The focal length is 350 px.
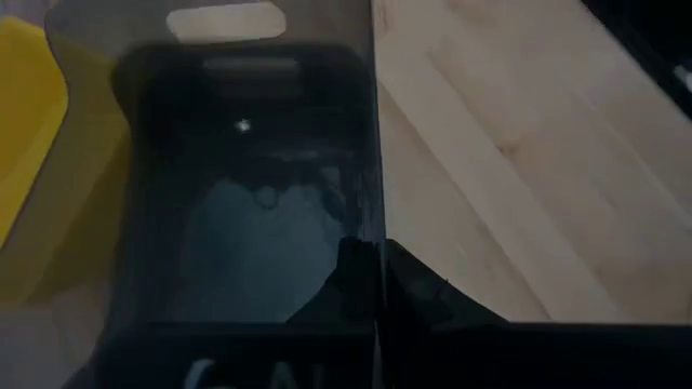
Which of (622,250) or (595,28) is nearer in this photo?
(622,250)

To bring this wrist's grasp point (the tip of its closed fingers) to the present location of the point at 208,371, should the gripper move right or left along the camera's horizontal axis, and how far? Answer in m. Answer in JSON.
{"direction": "left", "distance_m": 0.024}

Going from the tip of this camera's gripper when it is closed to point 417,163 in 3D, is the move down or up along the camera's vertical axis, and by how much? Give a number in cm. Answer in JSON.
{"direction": "up", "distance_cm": 4.7}

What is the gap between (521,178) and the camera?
28.0 cm

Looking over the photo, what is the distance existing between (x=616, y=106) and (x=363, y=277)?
32.8 cm

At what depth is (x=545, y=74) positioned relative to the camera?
0.30 meters

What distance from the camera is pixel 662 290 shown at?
0.26m

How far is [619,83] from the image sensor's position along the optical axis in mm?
301

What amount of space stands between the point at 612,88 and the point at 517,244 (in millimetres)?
167

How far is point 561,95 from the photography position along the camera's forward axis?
29.7cm

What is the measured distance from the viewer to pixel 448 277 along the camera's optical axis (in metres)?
0.26

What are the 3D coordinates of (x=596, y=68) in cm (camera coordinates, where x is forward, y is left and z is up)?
(30.3, -21.7, 11.4)

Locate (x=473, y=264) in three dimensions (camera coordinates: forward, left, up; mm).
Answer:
(264, -94, -50)

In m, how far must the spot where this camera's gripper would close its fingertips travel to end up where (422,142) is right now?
0.19

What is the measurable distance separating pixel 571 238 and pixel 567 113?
106 mm

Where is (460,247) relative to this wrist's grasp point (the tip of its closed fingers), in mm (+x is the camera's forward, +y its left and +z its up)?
(157, -75, -19)

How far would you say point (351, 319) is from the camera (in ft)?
0.20

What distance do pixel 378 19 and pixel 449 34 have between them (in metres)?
0.06

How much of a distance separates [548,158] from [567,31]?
12.4 cm

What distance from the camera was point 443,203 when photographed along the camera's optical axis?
274mm

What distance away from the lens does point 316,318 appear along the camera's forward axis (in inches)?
2.37

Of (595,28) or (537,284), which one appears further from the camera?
(595,28)

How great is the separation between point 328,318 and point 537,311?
0.828 feet

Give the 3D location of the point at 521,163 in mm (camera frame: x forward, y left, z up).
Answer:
(283, -140, 28)

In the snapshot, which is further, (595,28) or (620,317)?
(595,28)
